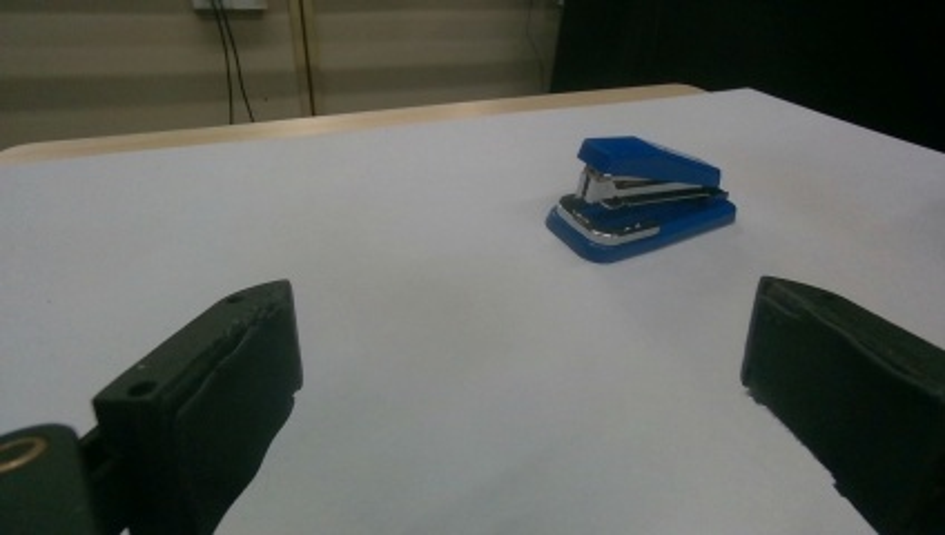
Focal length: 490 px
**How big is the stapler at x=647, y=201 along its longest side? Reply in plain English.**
The physical length of the stapler at x=647, y=201 comes to roughly 11.1 cm.

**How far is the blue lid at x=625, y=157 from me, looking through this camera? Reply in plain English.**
Relative to the camera, the blue lid at x=625, y=157 sits at a depth of 26.9 cm.

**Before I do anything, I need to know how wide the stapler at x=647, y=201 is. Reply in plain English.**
The true width of the stapler at x=647, y=201 is 7.0 cm.

